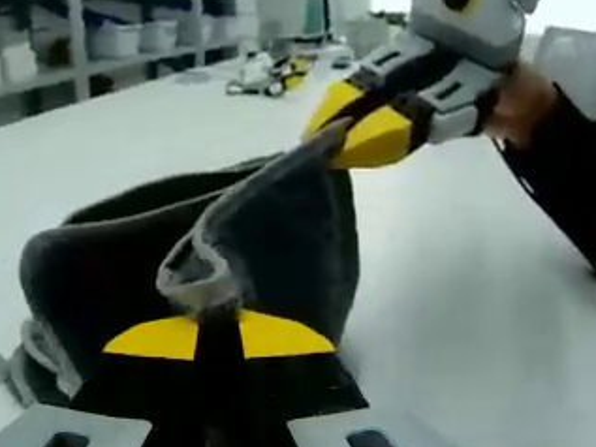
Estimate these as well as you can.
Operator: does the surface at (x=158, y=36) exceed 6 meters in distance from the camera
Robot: No.
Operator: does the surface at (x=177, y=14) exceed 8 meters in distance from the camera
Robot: No.
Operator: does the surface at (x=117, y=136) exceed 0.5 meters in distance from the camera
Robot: Yes.
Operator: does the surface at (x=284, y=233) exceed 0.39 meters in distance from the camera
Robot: No.
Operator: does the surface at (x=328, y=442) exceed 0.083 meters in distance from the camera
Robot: No.
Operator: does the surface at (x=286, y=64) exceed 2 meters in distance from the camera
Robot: No.
